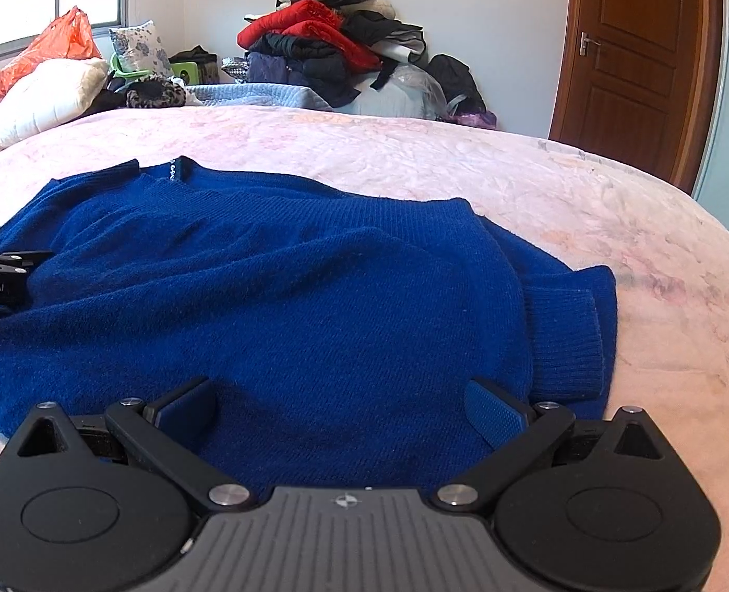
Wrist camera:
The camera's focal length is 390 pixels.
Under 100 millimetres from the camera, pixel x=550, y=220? nope
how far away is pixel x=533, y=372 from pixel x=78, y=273 It comes to 241 millimetres.
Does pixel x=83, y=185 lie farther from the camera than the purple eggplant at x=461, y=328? This photo doesn't show any purple eggplant.
